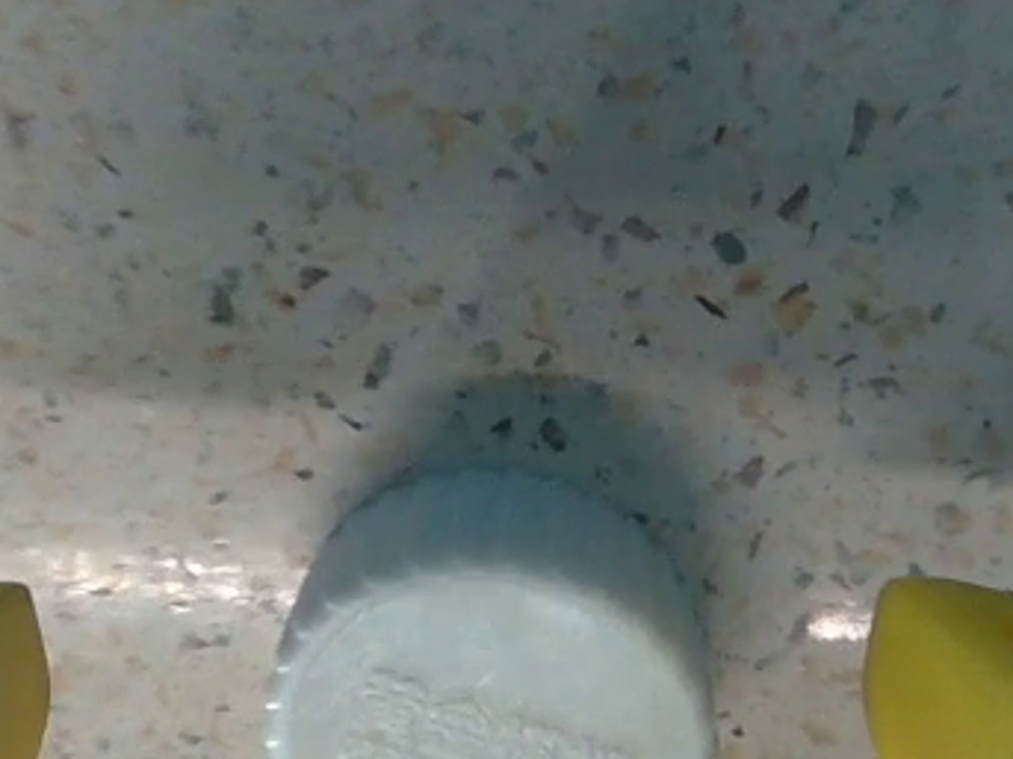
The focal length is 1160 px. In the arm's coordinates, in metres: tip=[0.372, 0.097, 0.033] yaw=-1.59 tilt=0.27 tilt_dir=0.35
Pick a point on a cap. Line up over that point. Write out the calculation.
Cap: pixel (494, 716)
Going straight down, the gripper lands at: (460, 594)
Offset right in the image ≈ 0.003 m
Offset up in the image ≈ -0.012 m
Image right, in the arm's axes = (cos(yaw), sin(yaw)) = (cos(-1.59), sin(-1.59)) = (-0.019, -1.000)
Image up, in the arm's axes = (-sin(yaw), cos(yaw)) = (1.000, -0.019)
Move = offset right × image right + offset up × image up = 0.003 × (-0.019, -1.000) + (-0.012) × (1.000, -0.019) = (-0.012, -0.003) m
Target = tip + move = (0.372, 0.097) + (-0.012, -0.003) = (0.360, 0.094) m
Length of the move = √((-0.012)² + (-0.003)²) = 0.012 m
Lined up before the move (within 0.02 m)? 0.012 < 0.02, so yes
